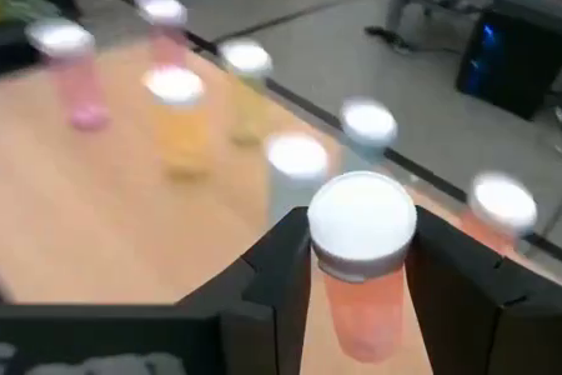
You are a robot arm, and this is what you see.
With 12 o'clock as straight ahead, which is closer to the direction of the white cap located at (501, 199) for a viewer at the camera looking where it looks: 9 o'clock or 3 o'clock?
3 o'clock
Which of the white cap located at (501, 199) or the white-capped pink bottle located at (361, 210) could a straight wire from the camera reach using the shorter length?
the white-capped pink bottle
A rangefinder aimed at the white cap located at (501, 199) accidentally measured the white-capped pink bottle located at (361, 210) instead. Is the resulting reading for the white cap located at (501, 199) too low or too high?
too low
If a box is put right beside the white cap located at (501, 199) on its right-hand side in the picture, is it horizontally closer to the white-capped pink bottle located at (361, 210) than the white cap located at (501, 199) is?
no
